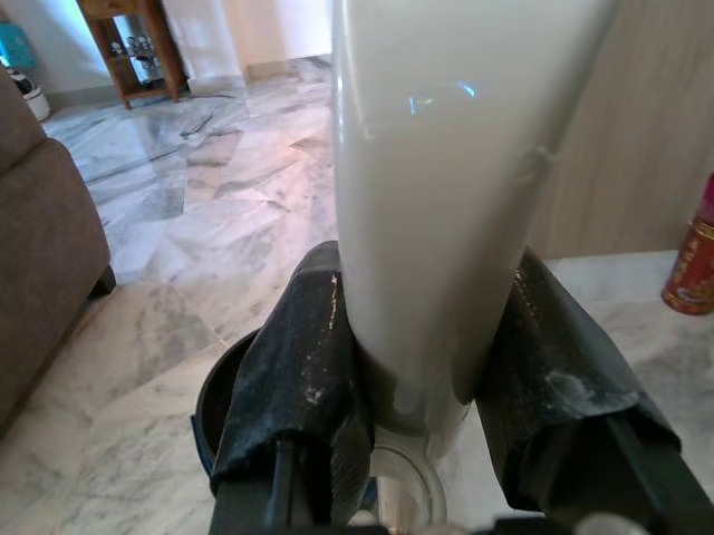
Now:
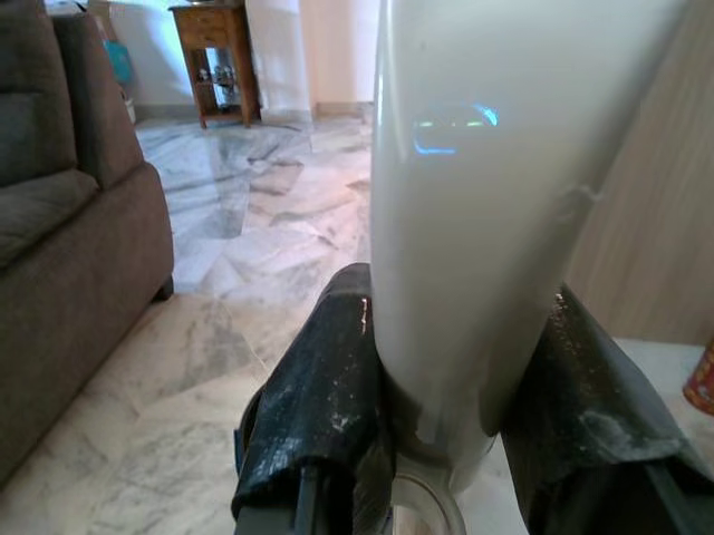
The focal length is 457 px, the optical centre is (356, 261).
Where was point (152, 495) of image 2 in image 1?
[118, 504]
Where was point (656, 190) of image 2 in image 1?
[615, 86]
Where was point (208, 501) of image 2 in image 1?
[182, 499]
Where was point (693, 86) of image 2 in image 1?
out of view
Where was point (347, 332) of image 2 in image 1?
on the gripper
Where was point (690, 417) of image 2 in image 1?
[670, 322]
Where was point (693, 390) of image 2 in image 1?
[672, 293]
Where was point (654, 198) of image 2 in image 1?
[614, 96]
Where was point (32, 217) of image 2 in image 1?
out of view
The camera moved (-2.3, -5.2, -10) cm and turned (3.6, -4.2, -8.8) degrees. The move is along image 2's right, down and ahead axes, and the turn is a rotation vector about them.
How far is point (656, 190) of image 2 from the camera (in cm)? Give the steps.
Match in image 1: (615, 86)
Lens distortion: small
Without the rotation = (615, 86) rotated by (-3.6, 4.2, 8.8) degrees = (678, 156)
Shift in y = 156 − 190 = -34 px
Pixels from centre = 156 − 261 = -105 px
Depth = (focal length × move down − pixels from centre × move ahead) / shift = (457 × (-5.2) − (-105) × (-10)) / (-34) = (-2376.4 − 1050) / (-34) = -3426.4 / (-34) = 100.8 cm
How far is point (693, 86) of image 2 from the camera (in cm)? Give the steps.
Match in image 1: out of view, so can't triangulate
Depth by eye ≈ 89.3 cm
